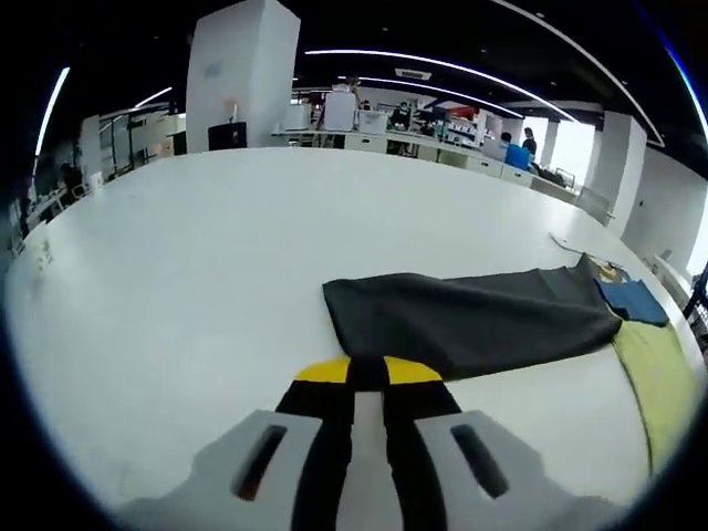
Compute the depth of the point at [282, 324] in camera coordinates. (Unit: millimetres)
From the viewpoint of this photo, the point at [282, 324] is 140 millimetres away.
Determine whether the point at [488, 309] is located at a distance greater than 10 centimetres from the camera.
Yes.
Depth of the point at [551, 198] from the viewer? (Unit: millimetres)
The z-distance from the camera to the point at [551, 198] is 750 millimetres.
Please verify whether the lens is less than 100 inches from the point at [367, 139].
Yes.
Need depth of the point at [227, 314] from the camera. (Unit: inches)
The camera is separated from the point at [227, 314] by 5.4 inches.
